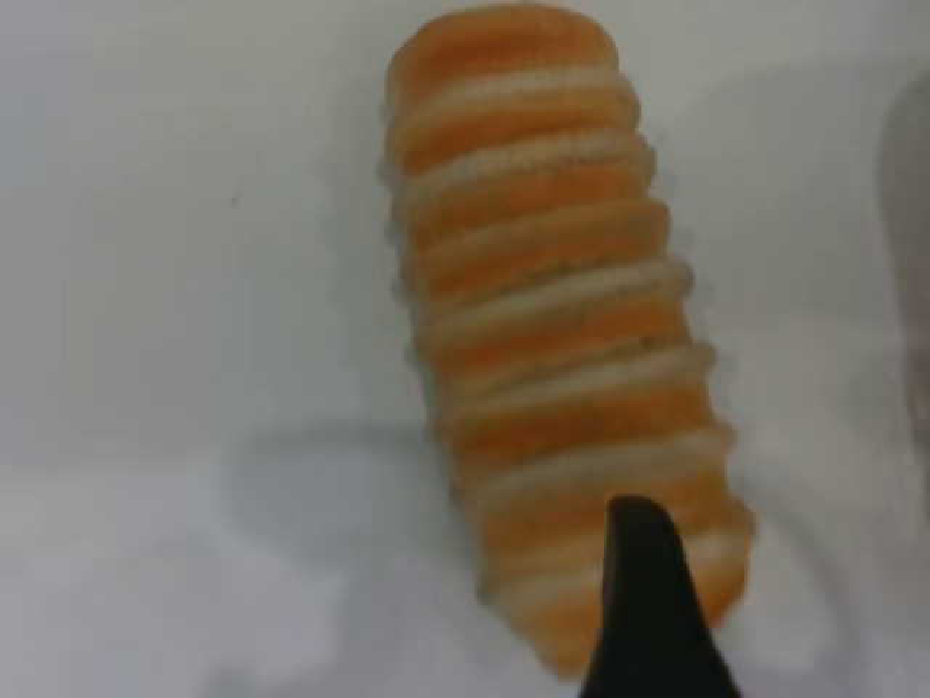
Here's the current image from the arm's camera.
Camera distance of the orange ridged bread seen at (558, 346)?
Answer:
Roughly 18.7 cm.
